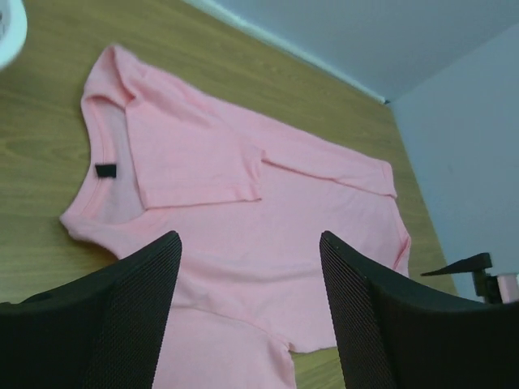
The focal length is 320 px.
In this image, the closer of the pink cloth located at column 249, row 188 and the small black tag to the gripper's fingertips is the small black tag.
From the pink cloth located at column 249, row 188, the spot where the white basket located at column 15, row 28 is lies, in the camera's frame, 16 cm left, 11 cm up and 21 cm back.
